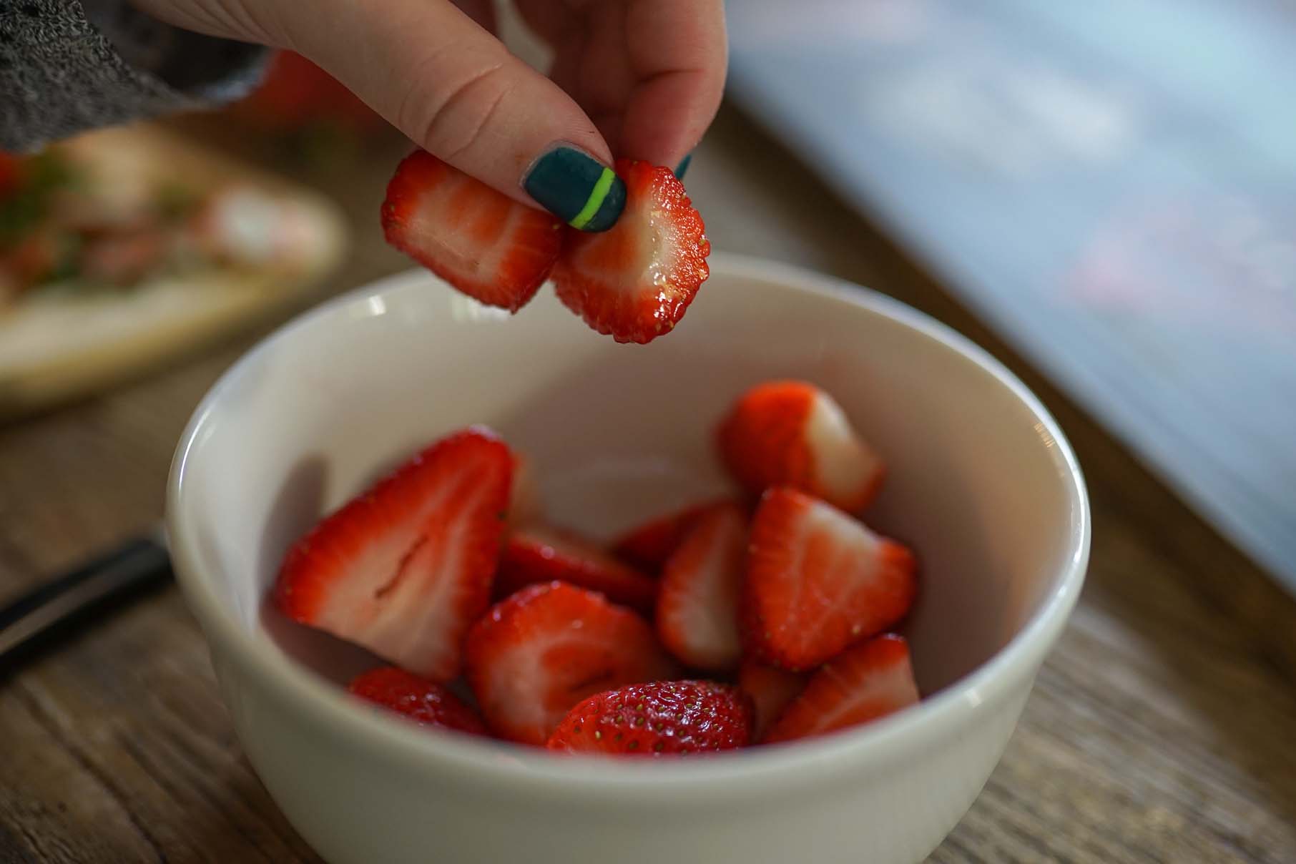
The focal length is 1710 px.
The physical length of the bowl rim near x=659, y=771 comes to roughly 5 inches.
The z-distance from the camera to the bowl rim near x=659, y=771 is 10 inches.
